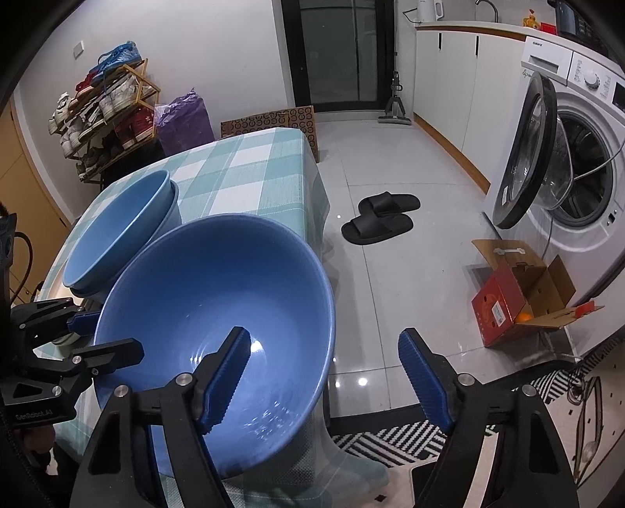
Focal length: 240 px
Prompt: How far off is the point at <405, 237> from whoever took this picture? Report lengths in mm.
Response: About 849 millimetres.

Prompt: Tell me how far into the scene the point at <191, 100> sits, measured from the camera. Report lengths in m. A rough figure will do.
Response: Roughly 0.74 metres.

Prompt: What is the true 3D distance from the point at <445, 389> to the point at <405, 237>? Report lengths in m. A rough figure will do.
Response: They're about 0.84 metres apart.

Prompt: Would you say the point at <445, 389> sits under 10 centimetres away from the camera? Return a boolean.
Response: true

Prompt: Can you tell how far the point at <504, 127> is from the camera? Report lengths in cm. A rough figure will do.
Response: Roughly 66 centimetres.

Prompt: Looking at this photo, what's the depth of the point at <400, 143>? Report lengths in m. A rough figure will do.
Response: 1.34 metres or so.

